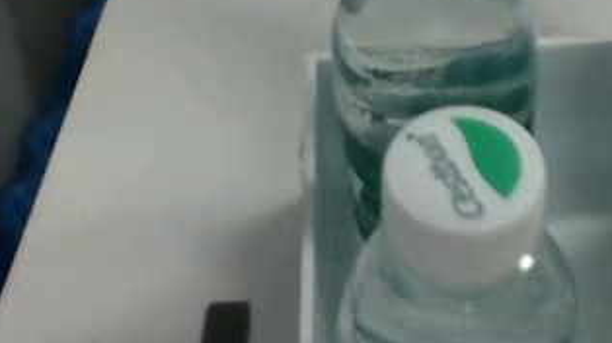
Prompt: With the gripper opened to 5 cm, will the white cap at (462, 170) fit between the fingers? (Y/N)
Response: Y

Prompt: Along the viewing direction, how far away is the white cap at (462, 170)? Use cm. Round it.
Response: ~23 cm

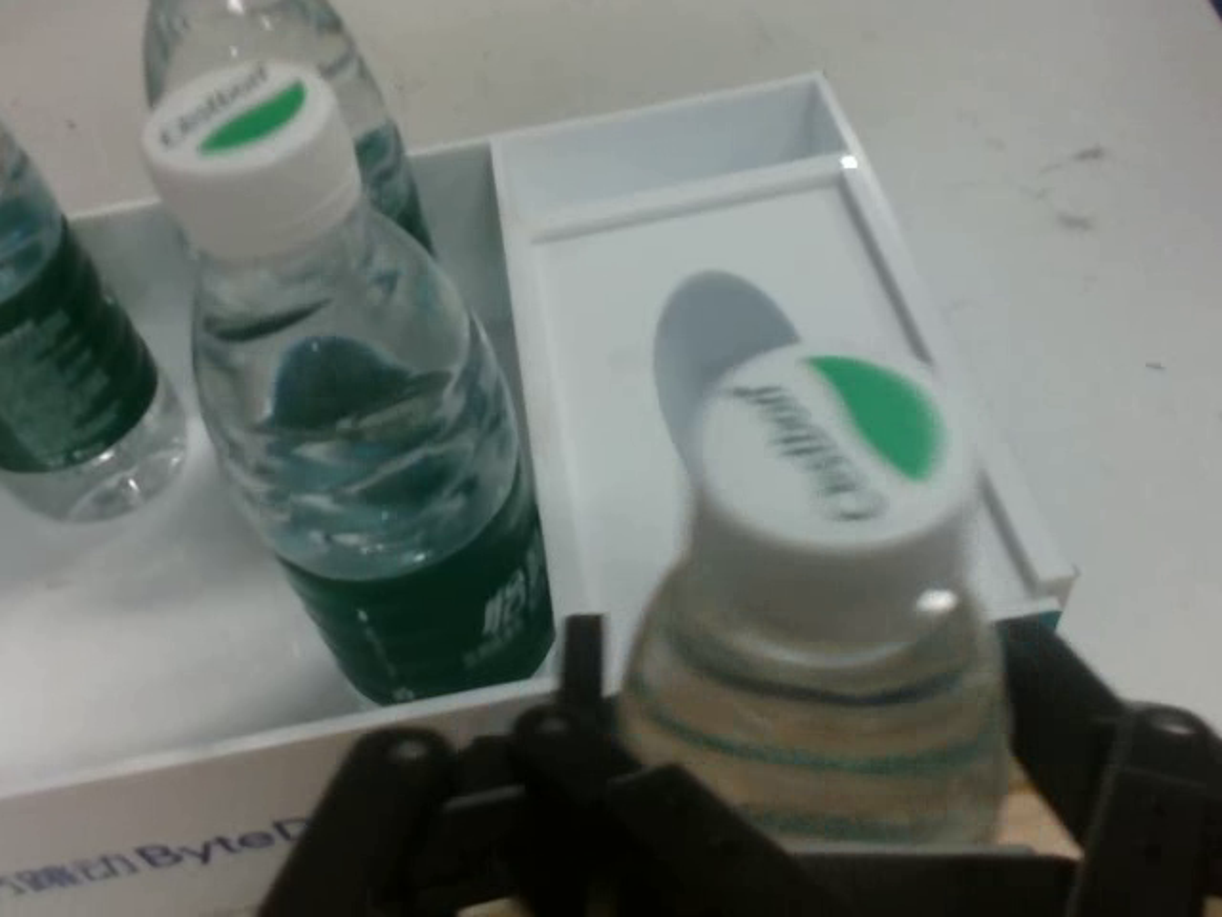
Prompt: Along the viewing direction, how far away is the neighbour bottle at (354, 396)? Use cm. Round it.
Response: ~21 cm

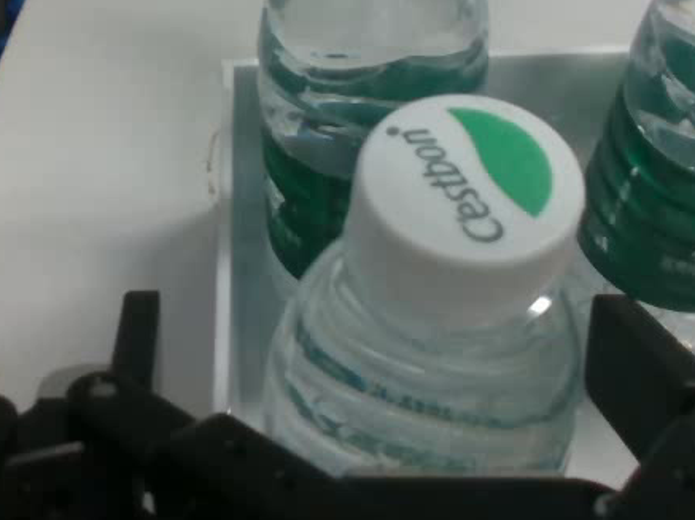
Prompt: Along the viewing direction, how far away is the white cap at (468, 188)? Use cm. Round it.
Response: ~14 cm

